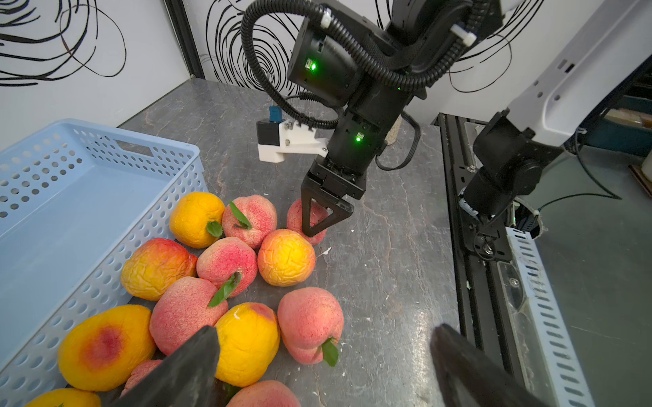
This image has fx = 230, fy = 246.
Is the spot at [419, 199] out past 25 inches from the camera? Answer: No
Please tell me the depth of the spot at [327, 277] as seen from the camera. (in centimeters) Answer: 31.9 centimeters
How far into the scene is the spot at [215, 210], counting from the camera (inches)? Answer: 12.2 inches
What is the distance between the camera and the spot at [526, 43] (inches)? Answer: 19.0 inches
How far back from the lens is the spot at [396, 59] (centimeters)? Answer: 19.9 centimeters
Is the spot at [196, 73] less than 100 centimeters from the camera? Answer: Yes
